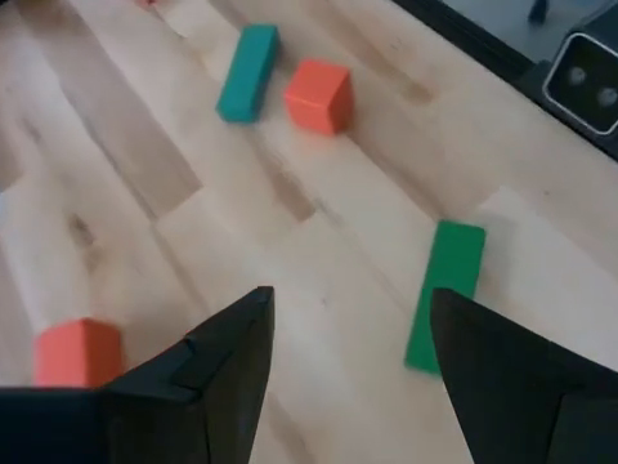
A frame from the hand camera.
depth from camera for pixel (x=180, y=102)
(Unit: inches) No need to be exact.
12 inches.
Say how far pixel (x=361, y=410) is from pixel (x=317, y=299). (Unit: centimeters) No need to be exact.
6 centimeters.
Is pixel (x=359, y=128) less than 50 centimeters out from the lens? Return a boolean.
True
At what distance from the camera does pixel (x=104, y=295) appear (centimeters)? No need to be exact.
25 centimeters.
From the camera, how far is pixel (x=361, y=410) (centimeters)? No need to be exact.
20 centimeters.
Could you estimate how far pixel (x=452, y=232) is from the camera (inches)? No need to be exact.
8 inches.
